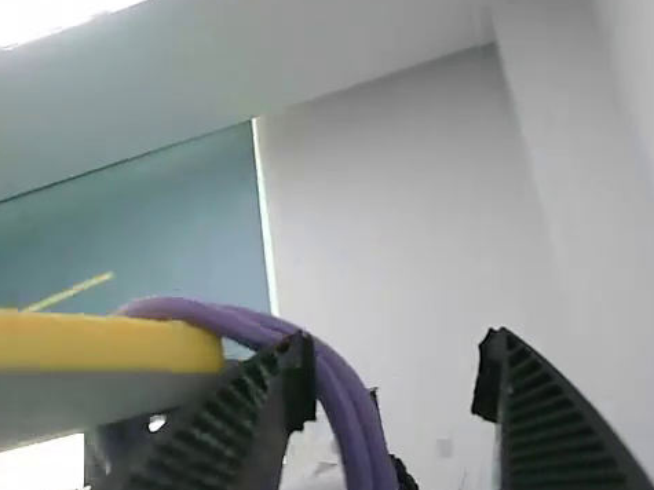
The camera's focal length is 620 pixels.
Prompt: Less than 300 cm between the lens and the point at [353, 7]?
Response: yes

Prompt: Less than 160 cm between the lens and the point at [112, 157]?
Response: no

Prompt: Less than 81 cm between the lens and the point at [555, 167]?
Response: no

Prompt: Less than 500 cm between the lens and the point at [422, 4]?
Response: yes

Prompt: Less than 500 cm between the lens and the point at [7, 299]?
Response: yes

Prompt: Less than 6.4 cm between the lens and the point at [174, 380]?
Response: no

